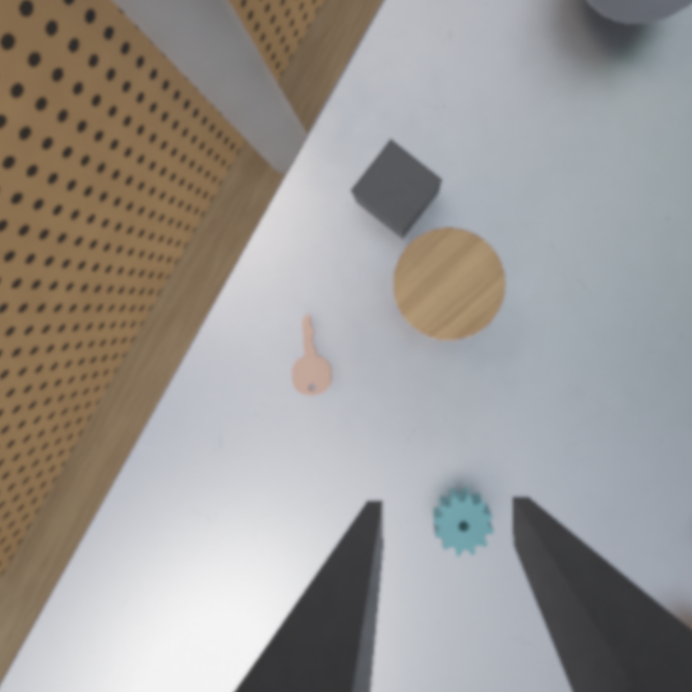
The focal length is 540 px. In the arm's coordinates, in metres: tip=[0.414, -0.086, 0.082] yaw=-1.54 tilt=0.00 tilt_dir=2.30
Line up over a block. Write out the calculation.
Block: pixel (396, 188)
Going straight down, the gripper lands at: (430, 427)
Offset right in the picture ~ -0.015 m
Offset up in the picture ~ 0.115 m
Picture right, in the arm's axes = (cos(yaw), sin(yaw)) = (cos(-1.54), sin(-1.54)) = (0.031, -1.000)
Picture up, in the arm's axes = (-sin(yaw), cos(yaw)) = (1.000, 0.031)
Move = offset right * picture right + offset up * picture up = -0.015 * (0.031, -1.000) + 0.115 * (1.000, 0.031) = (0.115, 0.019) m
Target = tip + move = (0.414, -0.086) + (0.115, 0.019) = (0.529, -0.067) m
Length of the move = sqrt(0.115**2 + 0.019**2) = 0.117 m
Lined up to begin with (within 0.02 m)? 0.117 >= 0.02, so no
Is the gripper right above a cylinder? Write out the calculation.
Cylinder: pixel (449, 284)
Going straight down, the gripper lands at: (430, 427)
Offset right in the picture ~ 0.006 m
Offset up in the picture ~ 0.071 m
Picture right, in the arm's axes = (cos(yaw), sin(yaw)) = (cos(-1.54), sin(-1.54)) = (0.031, -1.000)
Picture up, in the arm's axes = (-sin(yaw), cos(yaw)) = (1.000, 0.031)
Move = offset right * picture right + offset up * picture up = 0.006 * (0.031, -1.000) + 0.071 * (1.000, 0.031) = (0.071, -0.004) m
Target = tip + move = (0.414, -0.086) + (0.071, -0.004) = (0.485, -0.090) m
Length of the move = sqrt(0.071**2 + (-0.004)**2) = 0.071 m
Lined up (within 0.02 m)? 0.071 >= 0.02, so no
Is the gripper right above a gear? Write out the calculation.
Gear: pixel (462, 522)
Going straight down, the gripper lands at: (430, 427)
Offset right in the picture ~ 0.015 m
Offset up in the picture ~ -0.047 m
Picture right, in the arm's axes = (cos(yaw), sin(yaw)) = (cos(-1.54), sin(-1.54)) = (0.031, -1.000)
Picture up, in the arm's axes = (-sin(yaw), cos(yaw)) = (1.000, 0.031)
Move = offset right * picture right + offset up * picture up = 0.015 * (0.031, -1.000) + (-0.047) * (1.000, 0.031) = (-0.047, -0.016) m
Target = tip + move = (0.414, -0.086) + (-0.047, -0.016) = (0.367, -0.102) m
Length of the move = sqrt((-0.047)**2 + (-0.016)**2) = 0.050 m
Lined up (within 0.02 m)? 0.050 >= 0.02, so no
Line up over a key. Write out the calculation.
Key: pixel (310, 364)
Going straight down, the gripper lands at: (430, 427)
Offset right in the picture ~ -0.060 m
Offset up in the picture ~ 0.034 m
Picture right, in the arm's axes = (cos(yaw), sin(yaw)) = (cos(-1.54), sin(-1.54)) = (0.031, -1.000)
Picture up, in the arm's axes = (-sin(yaw), cos(yaw)) = (1.000, 0.031)
Move = offset right * picture right + offset up * picture up = -0.060 * (0.031, -1.000) + 0.034 * (1.000, 0.031) = (0.032, 0.061) m
Target = tip + move = (0.414, -0.086) + (0.032, 0.061) = (0.446, -0.025) m
Length of the move = sqrt(0.032**2 + 0.061**2) = 0.069 m
Lined up to begin with (within 0.02 m)? 0.069 >= 0.02, so no
